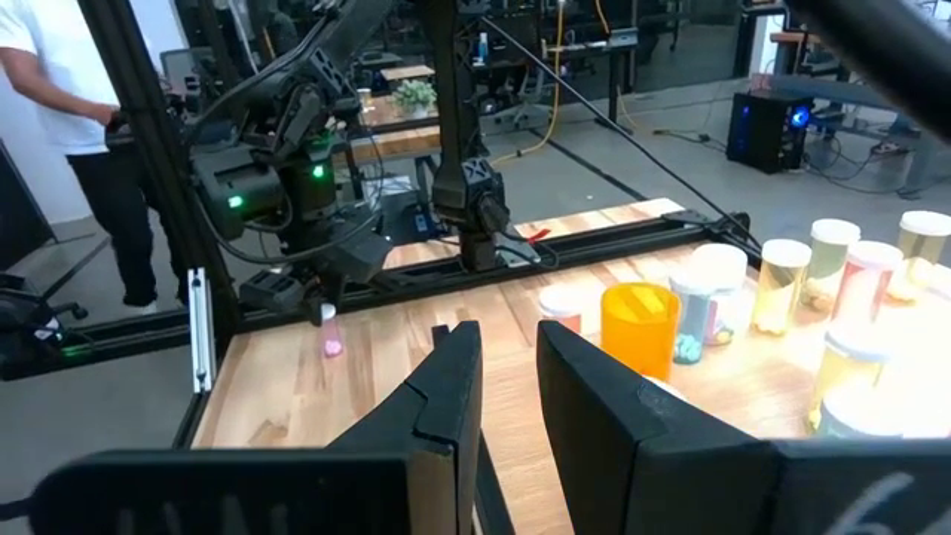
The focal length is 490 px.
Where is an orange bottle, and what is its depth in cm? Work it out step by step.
Location: (639, 303)
Edge pixels: (603, 324), (675, 335)
Size in the image = sqrt((675 - 603)**2 + (335 - 324)**2) = 73 px
True size ~ 3.8 cm
Depth = focal length * true size / size in the image = 490 * 3.8 / 73 = 25.5 cm
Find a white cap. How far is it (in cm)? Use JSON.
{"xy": [834, 231], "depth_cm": 32.4}
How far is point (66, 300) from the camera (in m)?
2.667
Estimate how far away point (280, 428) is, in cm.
49.8
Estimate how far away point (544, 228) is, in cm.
84.8
